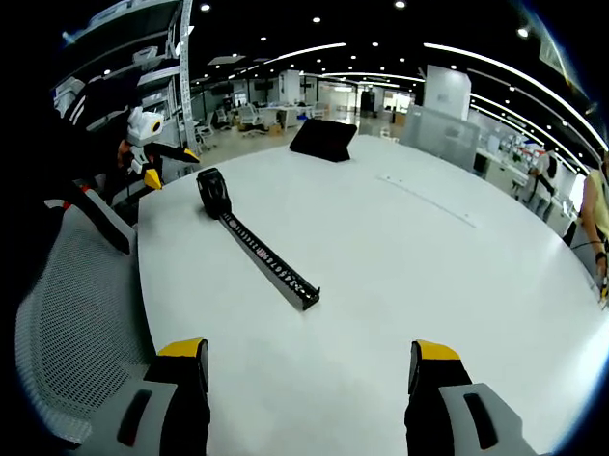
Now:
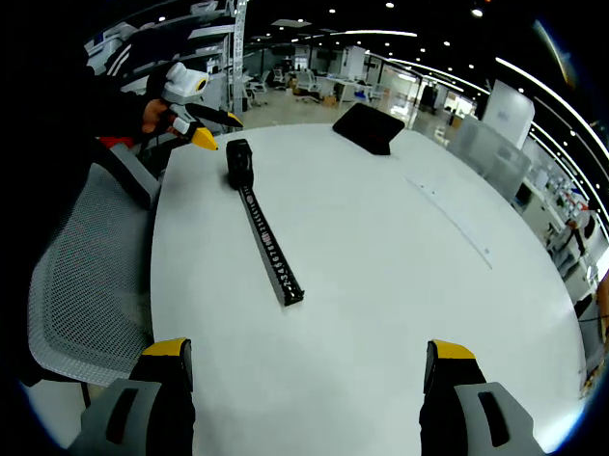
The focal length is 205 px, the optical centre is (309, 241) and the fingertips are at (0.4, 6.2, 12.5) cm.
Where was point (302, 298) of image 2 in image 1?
[318, 297]
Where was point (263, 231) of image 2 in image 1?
[257, 248]
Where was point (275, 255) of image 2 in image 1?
[277, 266]
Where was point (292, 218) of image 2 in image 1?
[281, 231]
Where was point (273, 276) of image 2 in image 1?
[281, 284]
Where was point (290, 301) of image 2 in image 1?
[307, 303]
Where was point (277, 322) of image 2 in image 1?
[296, 327]
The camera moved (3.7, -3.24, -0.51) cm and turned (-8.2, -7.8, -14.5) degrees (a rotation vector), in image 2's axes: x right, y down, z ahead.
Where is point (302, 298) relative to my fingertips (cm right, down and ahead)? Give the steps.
Match in image 1: (318, 297)
Lens distortion: small
With the camera's turn undone = (318, 297) rotated by (8.2, 7.8, 14.5) degrees = (335, 271)
Disparity in x = 335 − 302 = 33 px
Pixels from centre = 335 − 309 = 26 px
Depth = (focal length × move right − pixels from centre × move ahead) ÷ disparity = (205 × 3.7 − 26 × (-0.51)) ÷ 33 = (758.5 − (-13.26)) ÷ 33 = 771.76 ÷ 33 = 23.4 cm
Right of the camera ≈ -0.8 cm
Down from the camera ≈ 6.7 cm
Offset = (right, down, depth) − fingertips = (-0.8, 6.7, 23.4) − (0.4, 6.2, 12.5) = (-1.2, 0.5, 10.9) cm
Would closing now pinch that exact spot? no
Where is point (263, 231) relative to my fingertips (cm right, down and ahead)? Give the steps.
Match in image 1: (257, 248)
Lens distortion: small
With the camera's turn undone = (257, 248) rotated by (8.2, 7.8, 14.5) degrees = (289, 209)
Disparity in x = 289 − 263 = 26 px
Pixels from centre = 289 − 309 = -20 px
Depth = (focal length × move right − pixels from centre × move ahead) ÷ disparity = (205 × 3.7 − (-20) × (-0.51)) ÷ 26 = (758.5 − 10.2) ÷ 26 = 748.3 ÷ 26 = 28.8 cm
Right of the camera ≈ -6.6 cm
Down from the camera ≈ -1.3 cm
Offset = (right, down, depth) − fingertips = (-6.6, -1.3, 28.8) − (0.4, 6.2, 12.5) = (-7.0, -7.5, 16.3) cm
Would closing now pinch that exact spot? no
